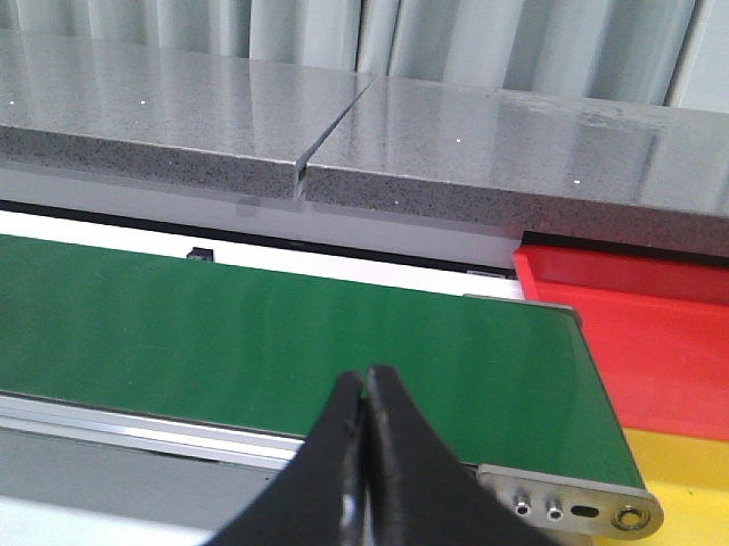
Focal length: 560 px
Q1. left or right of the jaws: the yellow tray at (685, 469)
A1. right

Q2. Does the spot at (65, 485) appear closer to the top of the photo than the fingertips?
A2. no

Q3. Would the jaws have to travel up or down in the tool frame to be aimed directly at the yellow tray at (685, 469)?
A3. down

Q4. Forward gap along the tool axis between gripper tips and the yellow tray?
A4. 0.173 m

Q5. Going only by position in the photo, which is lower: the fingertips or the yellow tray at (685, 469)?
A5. the yellow tray at (685, 469)

